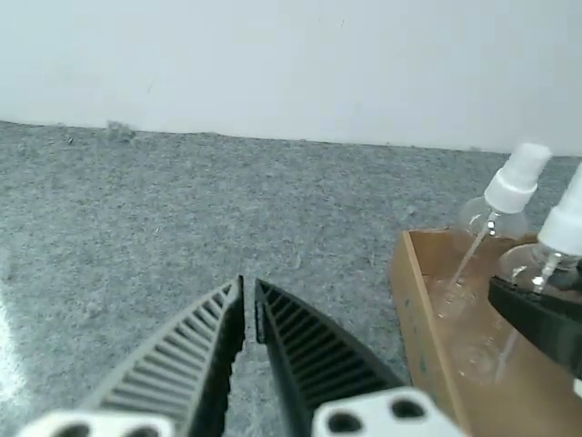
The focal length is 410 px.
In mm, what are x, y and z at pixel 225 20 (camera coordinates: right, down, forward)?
(-80, -250, 508)

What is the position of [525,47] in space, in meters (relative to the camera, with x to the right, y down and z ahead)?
(0.288, -0.215, 0.506)

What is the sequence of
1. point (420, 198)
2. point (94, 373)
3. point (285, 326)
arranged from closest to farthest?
point (285, 326), point (94, 373), point (420, 198)

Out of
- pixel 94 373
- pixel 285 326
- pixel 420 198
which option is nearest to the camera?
pixel 285 326

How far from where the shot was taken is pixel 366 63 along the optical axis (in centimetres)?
53.2

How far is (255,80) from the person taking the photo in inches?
21.94

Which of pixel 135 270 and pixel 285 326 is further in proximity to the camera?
pixel 135 270

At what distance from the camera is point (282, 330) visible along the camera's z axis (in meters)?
0.105

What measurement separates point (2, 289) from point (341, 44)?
0.454 m

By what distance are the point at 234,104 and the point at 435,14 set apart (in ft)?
0.916

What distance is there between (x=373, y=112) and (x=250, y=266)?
307 millimetres

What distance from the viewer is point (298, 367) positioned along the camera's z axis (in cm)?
9.2

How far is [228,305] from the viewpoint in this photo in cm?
11.2

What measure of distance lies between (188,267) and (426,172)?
1.044 feet

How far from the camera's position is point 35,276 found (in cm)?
37.5

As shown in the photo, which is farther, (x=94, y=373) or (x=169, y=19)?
(x=169, y=19)

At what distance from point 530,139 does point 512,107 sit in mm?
61

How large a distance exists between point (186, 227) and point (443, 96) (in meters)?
0.382

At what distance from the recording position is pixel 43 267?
15.08 inches

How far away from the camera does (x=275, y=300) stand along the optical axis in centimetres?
12.0

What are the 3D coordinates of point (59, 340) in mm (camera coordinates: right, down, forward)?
(-189, 95, 336)

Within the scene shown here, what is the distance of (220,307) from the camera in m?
0.111

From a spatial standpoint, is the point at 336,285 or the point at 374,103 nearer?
the point at 336,285
